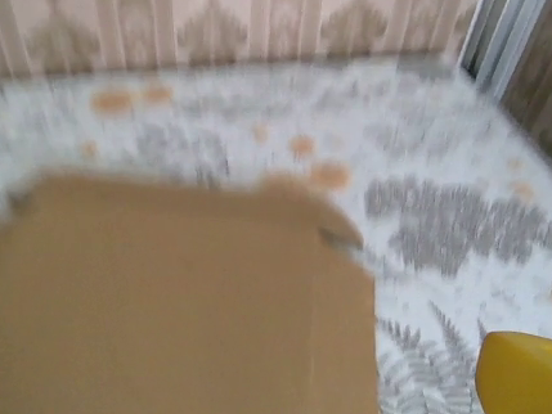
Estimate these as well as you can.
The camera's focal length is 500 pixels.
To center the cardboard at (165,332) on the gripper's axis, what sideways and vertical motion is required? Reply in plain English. Aligning the claw with the cardboard at (165,332) in gripper coordinates takes 3.3 centimetres left and 13.3 centimetres down.
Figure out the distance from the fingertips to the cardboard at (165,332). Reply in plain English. The straight-line distance between the gripper tips and the cardboard is 20.3 centimetres.
